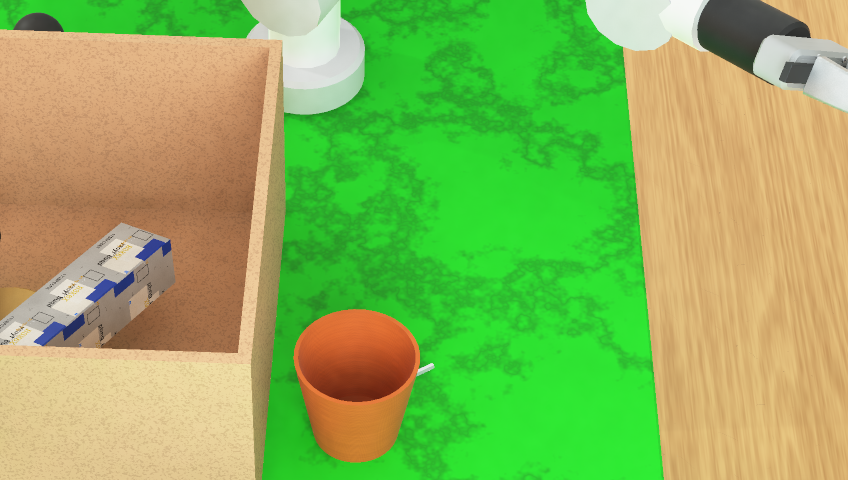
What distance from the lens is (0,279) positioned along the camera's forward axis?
5.078 ft

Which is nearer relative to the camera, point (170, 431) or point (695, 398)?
point (170, 431)

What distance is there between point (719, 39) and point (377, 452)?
397 mm

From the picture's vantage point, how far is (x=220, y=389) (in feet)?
4.263

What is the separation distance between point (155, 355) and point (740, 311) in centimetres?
140.1

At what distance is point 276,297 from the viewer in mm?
1531

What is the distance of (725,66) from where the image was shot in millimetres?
2884

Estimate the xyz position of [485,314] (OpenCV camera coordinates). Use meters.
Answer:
(0.045, 0.055, 1.544)

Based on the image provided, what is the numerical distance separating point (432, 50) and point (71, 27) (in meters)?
0.300

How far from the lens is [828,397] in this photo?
248.3cm

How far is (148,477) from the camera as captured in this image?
1.365 m

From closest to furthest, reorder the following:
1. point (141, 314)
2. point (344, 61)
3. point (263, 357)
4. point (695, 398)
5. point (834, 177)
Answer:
point (263, 357), point (141, 314), point (344, 61), point (695, 398), point (834, 177)

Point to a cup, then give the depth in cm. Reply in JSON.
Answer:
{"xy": [356, 373], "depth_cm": 147.0}

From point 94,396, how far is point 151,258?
0.612 ft

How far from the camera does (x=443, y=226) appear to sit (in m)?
1.604

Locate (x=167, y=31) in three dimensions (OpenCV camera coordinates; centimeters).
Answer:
(-21.3, -17.3, 174.9)

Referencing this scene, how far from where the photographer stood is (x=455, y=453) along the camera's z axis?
4.771 ft

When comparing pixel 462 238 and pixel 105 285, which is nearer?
pixel 105 285
